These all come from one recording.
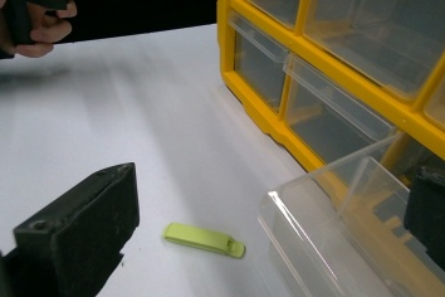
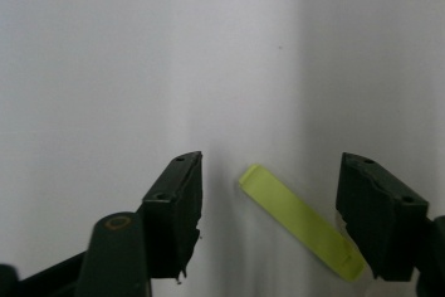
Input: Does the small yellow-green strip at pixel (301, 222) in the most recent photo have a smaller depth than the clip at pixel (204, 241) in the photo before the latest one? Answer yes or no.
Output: Yes
